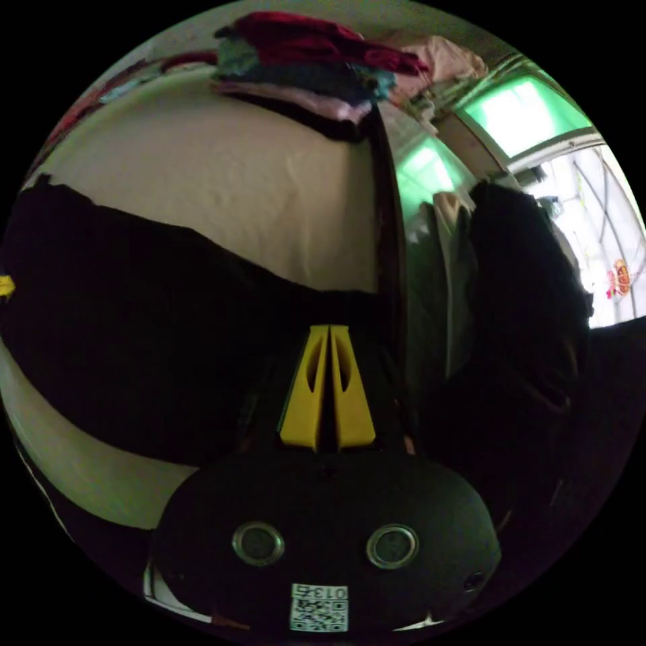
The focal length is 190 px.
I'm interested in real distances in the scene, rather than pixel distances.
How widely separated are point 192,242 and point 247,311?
0.089 metres

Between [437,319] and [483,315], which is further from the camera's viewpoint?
[437,319]

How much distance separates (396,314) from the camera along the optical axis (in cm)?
18.4

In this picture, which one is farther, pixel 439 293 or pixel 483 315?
pixel 439 293

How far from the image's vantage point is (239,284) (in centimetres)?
15.7

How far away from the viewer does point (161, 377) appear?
121 millimetres

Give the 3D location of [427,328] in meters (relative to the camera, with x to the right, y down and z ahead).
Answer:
(0.105, -0.001, 0.177)

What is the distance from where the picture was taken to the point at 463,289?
0.169 meters

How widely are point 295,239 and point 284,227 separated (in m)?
0.019

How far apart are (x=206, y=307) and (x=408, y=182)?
0.298 m

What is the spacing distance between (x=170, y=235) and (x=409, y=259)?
0.243 metres

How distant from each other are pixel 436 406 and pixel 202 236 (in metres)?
0.277

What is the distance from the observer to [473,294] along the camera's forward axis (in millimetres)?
151

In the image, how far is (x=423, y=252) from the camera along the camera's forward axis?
190 millimetres

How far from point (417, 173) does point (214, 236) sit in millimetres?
319

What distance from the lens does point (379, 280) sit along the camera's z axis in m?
0.222

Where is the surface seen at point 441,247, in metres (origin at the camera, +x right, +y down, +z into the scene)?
(0.150, -0.106, 0.203)

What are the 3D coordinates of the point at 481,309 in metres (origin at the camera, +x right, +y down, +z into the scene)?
(0.140, -0.018, 0.134)

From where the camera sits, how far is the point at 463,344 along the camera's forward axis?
0.510ft

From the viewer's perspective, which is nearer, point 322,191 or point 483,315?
point 483,315

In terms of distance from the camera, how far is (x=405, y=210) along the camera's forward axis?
0.617 ft
